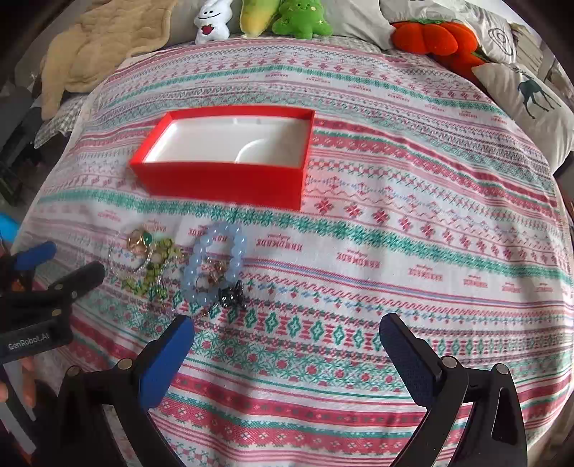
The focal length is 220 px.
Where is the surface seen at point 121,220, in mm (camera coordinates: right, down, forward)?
(-188, -35, 196)

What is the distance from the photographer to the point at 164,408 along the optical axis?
0.126 meters

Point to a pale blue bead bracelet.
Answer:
(195, 269)

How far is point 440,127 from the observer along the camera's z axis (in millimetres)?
253

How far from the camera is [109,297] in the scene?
6.42 inches

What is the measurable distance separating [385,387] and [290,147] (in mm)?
218

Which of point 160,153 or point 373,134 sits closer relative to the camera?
point 160,153

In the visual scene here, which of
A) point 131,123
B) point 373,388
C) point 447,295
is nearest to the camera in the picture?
point 373,388

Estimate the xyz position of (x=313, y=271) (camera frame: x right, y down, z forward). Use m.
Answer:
(0.021, 0.016, 0.180)

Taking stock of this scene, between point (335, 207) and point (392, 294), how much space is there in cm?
9.5

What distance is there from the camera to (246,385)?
13.5 cm

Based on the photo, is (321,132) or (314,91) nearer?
(321,132)

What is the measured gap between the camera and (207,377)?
0.474 ft

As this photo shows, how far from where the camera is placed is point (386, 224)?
0.191m

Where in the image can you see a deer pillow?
(534, 96)

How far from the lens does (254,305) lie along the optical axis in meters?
0.171

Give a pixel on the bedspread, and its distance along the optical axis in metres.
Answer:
(430, 234), 0.190 metres

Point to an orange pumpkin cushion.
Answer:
[430, 36]

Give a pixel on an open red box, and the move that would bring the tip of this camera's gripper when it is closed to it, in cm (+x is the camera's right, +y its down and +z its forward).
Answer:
(222,179), offset (-5.6, -9.8, 4.5)

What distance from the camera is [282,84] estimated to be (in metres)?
0.279

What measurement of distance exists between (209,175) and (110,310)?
0.527ft

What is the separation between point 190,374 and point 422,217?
0.848 ft
